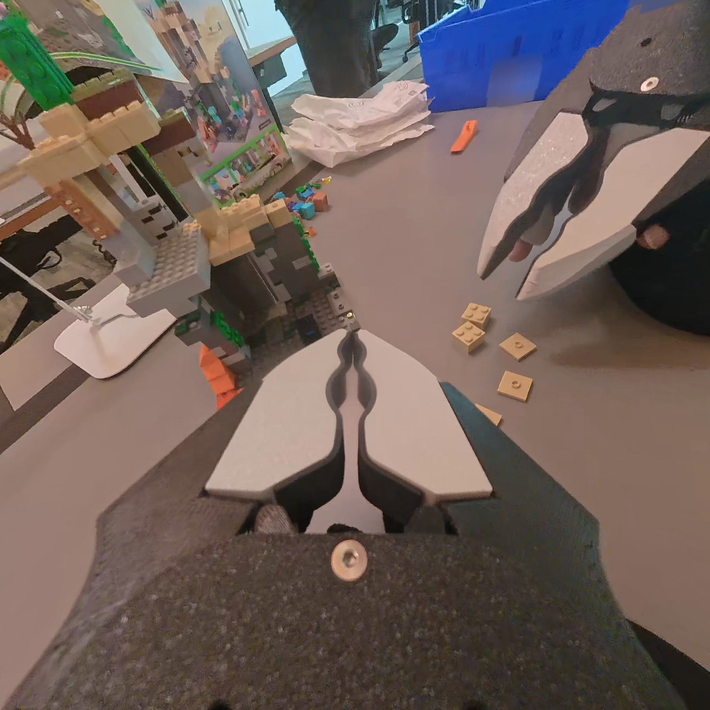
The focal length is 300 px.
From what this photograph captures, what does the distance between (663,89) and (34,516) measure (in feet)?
1.496

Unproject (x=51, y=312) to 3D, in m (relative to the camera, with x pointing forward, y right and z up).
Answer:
(1.819, -1.855, 0.259)

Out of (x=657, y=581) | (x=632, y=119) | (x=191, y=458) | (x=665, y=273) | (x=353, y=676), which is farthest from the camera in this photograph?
(x=665, y=273)

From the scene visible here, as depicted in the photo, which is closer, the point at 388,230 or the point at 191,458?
the point at 191,458

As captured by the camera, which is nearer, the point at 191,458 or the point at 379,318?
the point at 191,458

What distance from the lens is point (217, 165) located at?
447 mm

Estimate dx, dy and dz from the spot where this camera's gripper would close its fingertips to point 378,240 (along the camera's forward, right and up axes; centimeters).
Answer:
(17.9, 2.7, 11.4)

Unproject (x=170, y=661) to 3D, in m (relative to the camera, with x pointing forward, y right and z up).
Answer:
(0.039, -0.024, -0.040)

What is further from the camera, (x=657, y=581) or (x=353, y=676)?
(x=657, y=581)

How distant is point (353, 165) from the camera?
1.526ft

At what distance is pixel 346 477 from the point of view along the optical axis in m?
0.182

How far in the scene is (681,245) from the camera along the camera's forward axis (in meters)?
0.192

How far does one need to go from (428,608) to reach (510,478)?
0.114 ft

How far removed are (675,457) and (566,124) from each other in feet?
0.591

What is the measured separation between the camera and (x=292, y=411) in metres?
0.083

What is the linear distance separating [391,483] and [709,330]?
225mm

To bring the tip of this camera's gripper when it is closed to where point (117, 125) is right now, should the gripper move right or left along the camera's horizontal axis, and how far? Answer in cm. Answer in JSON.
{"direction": "left", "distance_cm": 12.7}

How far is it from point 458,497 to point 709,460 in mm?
166

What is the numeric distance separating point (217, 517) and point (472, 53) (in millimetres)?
619

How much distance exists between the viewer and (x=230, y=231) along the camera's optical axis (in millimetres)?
225

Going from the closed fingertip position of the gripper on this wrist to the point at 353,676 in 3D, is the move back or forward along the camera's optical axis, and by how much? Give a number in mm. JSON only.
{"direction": "back", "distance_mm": 106}

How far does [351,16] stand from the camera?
0.804m

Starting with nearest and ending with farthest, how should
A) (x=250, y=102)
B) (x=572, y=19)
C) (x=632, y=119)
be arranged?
(x=632, y=119) < (x=572, y=19) < (x=250, y=102)

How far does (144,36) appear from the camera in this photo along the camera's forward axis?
0.284m

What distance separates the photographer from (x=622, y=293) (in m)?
0.207

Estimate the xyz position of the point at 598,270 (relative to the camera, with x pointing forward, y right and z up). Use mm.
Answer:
(223, 183, 64)

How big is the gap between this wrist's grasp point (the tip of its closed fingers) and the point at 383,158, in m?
0.425
